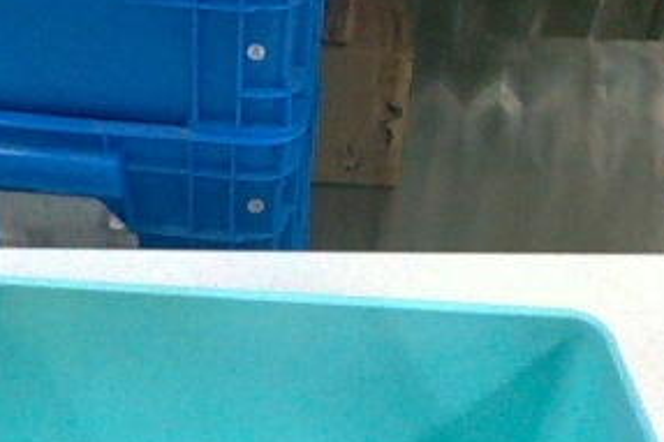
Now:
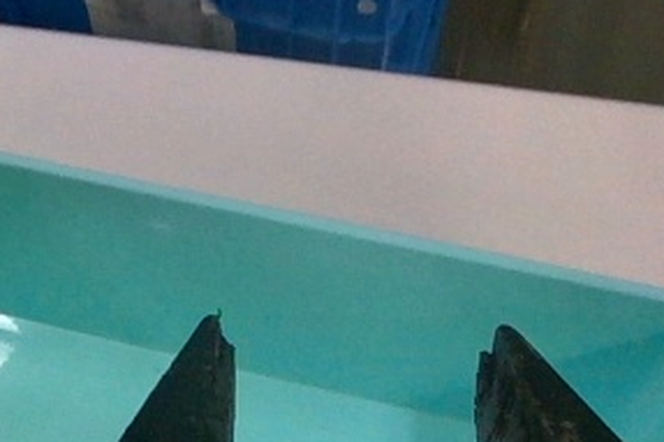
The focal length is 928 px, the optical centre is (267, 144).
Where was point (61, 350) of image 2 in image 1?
out of view
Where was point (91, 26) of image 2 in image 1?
hidden
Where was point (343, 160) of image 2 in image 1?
hidden
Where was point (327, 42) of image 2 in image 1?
[223, 245]
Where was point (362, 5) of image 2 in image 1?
[251, 205]
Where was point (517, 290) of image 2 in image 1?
[434, 330]
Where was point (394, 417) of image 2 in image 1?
out of view
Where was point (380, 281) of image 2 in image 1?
[323, 345]
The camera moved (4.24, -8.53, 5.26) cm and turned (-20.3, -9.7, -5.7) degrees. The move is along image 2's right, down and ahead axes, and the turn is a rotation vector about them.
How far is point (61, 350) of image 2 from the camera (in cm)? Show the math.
Same point in image 1: out of view, so can't triangulate
Estimated depth ≈ 35.8 cm
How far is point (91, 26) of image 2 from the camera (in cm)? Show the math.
Same point in image 1: hidden, so can't triangulate
Estimated depth ≈ 57.7 cm
